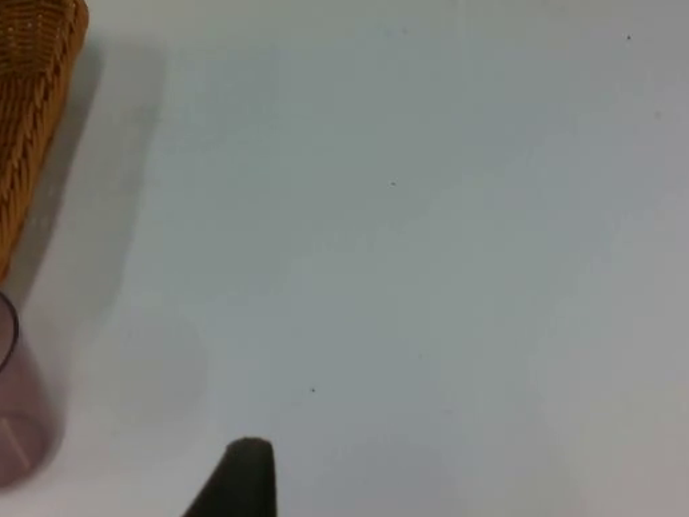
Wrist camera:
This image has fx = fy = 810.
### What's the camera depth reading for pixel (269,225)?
about 51.9 centimetres

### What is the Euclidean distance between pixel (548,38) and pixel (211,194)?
about 31.2 centimetres

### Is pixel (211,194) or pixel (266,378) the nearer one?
pixel (266,378)

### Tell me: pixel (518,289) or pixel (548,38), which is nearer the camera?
pixel (518,289)

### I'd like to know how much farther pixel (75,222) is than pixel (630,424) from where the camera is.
about 8.4 centimetres

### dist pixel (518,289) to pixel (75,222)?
about 28.0 centimetres

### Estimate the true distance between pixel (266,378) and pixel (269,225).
about 11.7 centimetres

